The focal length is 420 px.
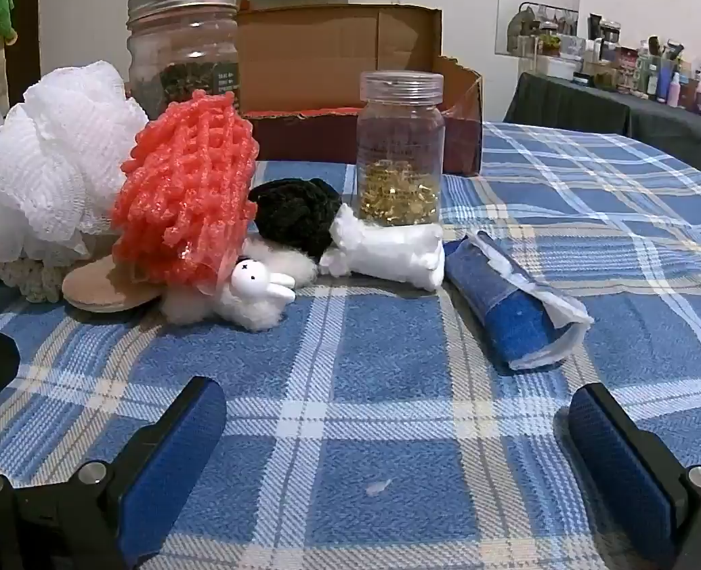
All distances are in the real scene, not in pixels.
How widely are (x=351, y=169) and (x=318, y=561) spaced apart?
23.9 cm

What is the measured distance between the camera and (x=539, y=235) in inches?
6.98

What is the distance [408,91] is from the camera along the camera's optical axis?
6.67 inches

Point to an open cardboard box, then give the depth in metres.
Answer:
(345, 72), 0.474 metres

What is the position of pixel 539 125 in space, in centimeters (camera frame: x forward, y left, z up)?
(104.2, -53.1, 45.6)

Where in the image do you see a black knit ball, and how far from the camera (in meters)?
[294,214], 0.163 meters

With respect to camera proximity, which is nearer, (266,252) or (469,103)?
(266,252)

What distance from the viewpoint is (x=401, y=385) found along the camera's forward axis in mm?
118

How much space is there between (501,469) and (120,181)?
0.161 meters

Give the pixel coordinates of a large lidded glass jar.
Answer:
(185, 38)

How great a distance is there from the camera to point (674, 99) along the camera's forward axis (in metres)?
0.938

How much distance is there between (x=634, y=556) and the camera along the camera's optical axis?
6.1 centimetres

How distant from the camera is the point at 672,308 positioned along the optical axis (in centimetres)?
13.8

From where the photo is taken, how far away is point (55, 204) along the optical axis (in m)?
0.126

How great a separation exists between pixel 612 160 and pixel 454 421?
1.217 feet

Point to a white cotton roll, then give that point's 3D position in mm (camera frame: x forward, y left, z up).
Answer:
[392, 248], at (154, -15, 14)

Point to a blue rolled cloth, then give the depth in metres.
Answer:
(513,302), 0.127 metres

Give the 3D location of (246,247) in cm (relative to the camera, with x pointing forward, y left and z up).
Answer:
(17.1, 4.4, 1.5)

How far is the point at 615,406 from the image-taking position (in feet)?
0.267

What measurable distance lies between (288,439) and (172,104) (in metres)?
0.128

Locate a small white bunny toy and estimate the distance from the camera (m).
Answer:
[253, 292], 0.137 m

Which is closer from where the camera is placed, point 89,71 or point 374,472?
point 374,472
